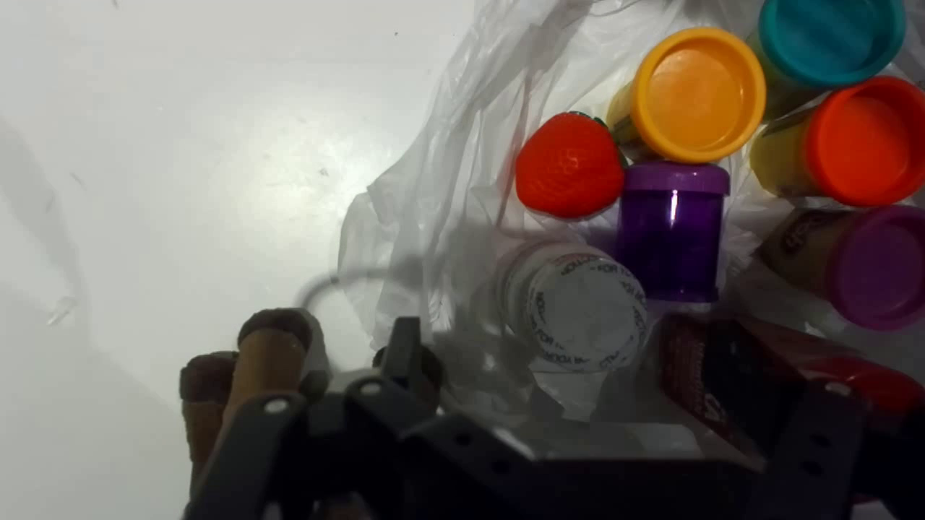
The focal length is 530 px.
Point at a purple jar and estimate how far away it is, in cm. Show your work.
Position in the image: (673, 239)
Opposite edges: (662, 299), (678, 163)
Apparent size = √((678 - 662)² + (299 - 163)²) = 137 px
True size ≈ 5.7 cm
Depth = focal length × true size / apparent size = 530 × 5.7 / 137 = 22.1 cm
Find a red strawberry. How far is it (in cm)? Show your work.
Position in the image: (570, 167)
Opposite edges: (517, 195), (615, 143)
Apparent size = √((615 - 517)² + (195 - 143)²) = 111 px
True size ≈ 4.5 cm
Depth = focal length × true size / apparent size = 530 × 4.5 / 111 = 21.5 cm
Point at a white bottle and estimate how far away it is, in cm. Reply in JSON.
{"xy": [589, 310], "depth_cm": 17.7}
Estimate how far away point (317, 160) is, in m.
0.25
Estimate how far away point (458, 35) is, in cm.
24.9
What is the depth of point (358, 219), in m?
0.25
